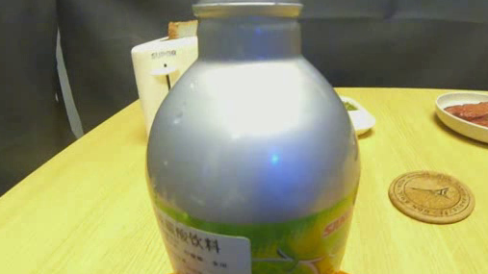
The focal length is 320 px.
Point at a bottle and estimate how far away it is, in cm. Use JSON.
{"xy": [254, 146], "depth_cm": 7.1}
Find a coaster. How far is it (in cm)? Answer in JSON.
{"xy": [429, 194], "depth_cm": 27.7}
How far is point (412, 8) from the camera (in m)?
0.599
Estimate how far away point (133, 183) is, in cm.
34.1
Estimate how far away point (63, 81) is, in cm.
72.8
